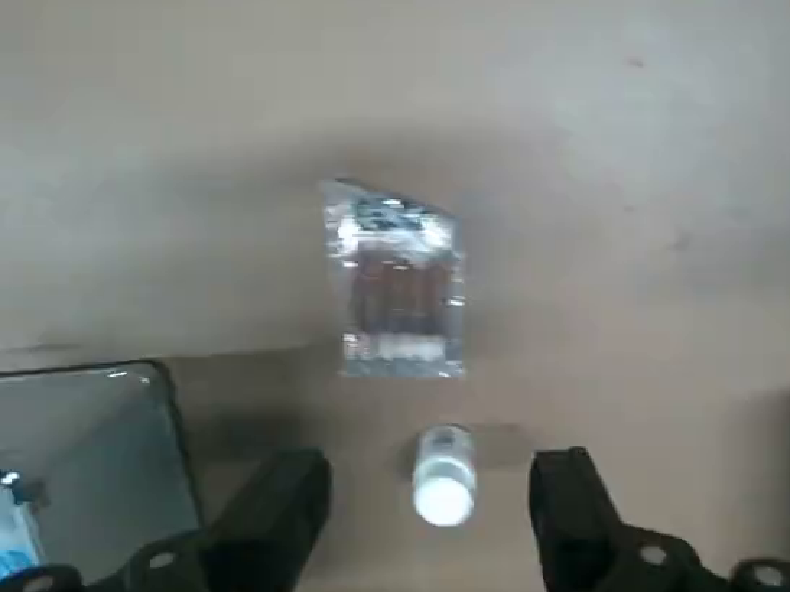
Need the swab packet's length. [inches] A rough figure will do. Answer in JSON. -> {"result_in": 4}
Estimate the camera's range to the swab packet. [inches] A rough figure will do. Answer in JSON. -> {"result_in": 13}
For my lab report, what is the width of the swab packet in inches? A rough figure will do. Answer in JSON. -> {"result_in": 3}
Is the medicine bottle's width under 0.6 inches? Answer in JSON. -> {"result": false}
